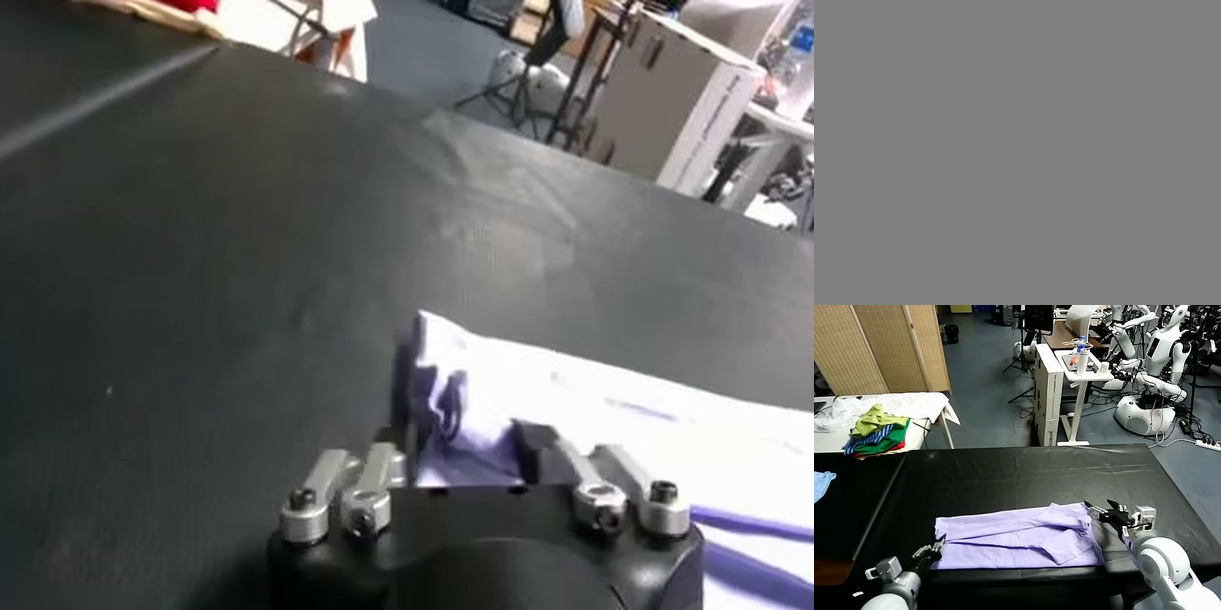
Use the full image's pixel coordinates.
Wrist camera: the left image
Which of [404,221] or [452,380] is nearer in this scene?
[452,380]

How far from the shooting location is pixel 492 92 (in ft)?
11.436

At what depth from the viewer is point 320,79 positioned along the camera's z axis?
550 millimetres

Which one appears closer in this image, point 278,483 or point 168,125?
point 278,483

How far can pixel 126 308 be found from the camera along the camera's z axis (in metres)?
0.253

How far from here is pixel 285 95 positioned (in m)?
0.493

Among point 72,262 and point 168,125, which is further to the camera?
point 168,125

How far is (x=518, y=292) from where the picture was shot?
1.136 ft

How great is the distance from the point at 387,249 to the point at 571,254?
149mm

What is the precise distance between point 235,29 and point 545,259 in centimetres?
44.8

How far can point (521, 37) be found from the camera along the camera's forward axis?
16.626ft

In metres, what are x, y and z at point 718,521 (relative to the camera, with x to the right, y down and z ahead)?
(0.146, 0.101, 0.244)

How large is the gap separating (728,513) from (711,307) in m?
0.201

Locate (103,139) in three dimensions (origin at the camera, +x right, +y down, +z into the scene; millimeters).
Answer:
(-192, -105, 359)

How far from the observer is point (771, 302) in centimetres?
43.7

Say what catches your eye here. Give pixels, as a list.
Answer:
- shirt [694, 483]

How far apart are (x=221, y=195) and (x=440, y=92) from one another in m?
3.231

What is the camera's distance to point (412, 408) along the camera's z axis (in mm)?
256
